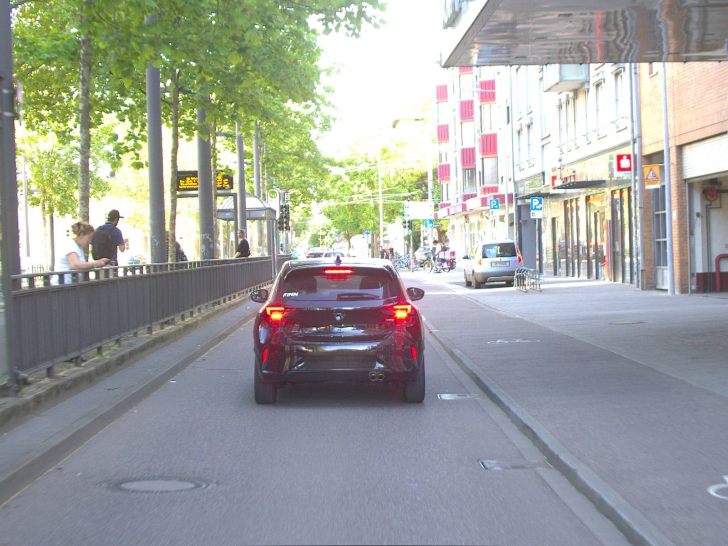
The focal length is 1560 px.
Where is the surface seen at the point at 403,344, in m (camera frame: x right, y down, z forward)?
(0.37, 0.67, 14.57)

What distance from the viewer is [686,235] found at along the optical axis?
41406 mm

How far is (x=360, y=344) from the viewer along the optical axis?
14441 mm

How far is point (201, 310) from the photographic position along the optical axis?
26.6m

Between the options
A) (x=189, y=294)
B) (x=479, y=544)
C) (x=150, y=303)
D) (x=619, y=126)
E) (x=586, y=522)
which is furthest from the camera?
(x=619, y=126)

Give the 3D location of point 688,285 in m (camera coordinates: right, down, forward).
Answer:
(8.62, 0.35, 41.39)

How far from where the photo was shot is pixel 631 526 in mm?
8666

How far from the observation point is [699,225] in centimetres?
4116

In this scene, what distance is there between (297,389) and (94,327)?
2676 mm

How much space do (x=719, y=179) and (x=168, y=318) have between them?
69.7 feet

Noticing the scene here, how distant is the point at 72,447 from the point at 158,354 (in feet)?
26.2

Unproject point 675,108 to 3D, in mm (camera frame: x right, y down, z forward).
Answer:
(8568, -4471, 42824)

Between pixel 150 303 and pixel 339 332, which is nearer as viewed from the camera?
pixel 339 332

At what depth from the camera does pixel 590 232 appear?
5870cm

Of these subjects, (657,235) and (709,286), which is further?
(657,235)

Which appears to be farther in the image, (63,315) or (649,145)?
(649,145)

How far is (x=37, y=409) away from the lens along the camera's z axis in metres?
12.5

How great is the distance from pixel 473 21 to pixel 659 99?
75.2 ft

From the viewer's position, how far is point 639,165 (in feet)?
153

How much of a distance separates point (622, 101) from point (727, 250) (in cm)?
1012

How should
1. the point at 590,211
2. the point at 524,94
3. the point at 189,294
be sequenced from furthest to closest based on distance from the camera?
the point at 524,94 > the point at 590,211 > the point at 189,294

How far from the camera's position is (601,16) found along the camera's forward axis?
20.2 metres

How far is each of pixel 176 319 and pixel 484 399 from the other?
770cm
